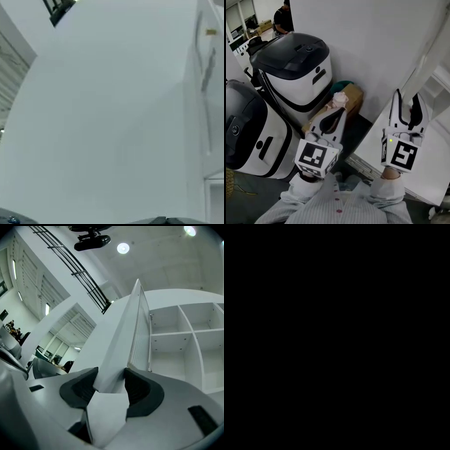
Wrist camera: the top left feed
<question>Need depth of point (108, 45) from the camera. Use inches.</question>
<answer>48.1 in.</answer>
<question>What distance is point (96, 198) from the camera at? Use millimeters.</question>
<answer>656 mm.</answer>
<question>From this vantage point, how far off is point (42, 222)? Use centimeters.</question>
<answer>68.1 cm.</answer>
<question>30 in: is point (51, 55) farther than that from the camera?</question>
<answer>Yes.</answer>
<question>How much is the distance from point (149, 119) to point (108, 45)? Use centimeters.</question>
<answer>75.9 cm.</answer>
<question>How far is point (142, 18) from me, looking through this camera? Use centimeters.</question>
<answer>135.8 cm.</answer>
